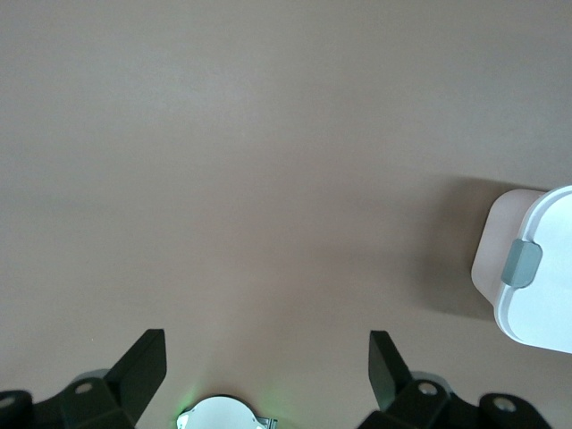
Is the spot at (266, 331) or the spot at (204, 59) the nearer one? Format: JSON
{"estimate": "spot at (204, 59)"}

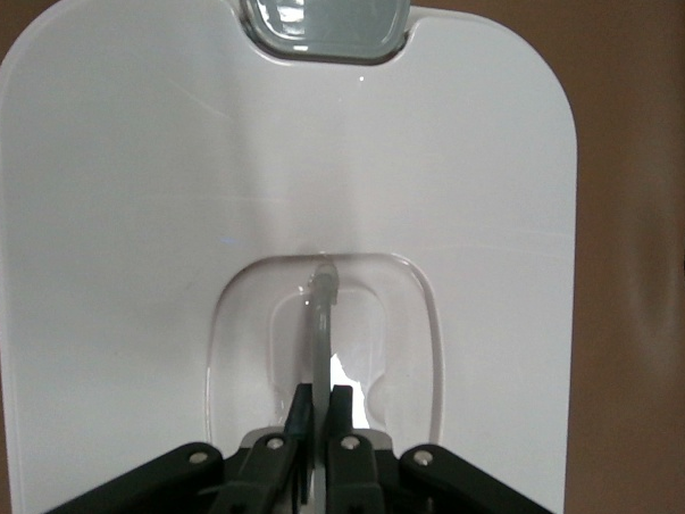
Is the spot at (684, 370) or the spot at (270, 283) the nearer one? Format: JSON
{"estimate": "spot at (270, 283)"}

